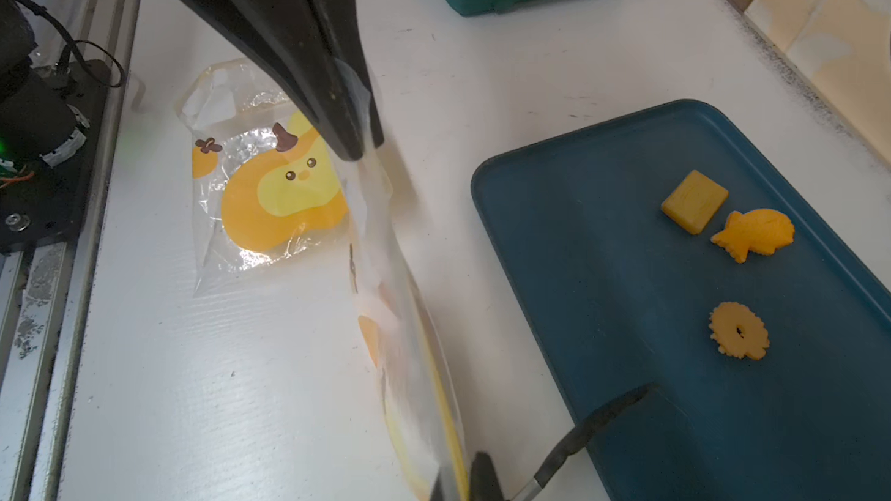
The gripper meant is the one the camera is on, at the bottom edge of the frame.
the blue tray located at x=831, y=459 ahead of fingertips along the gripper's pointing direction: 12.0 centimeters
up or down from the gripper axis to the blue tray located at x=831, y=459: Down
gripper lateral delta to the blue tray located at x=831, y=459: Right: 23.9 centimeters
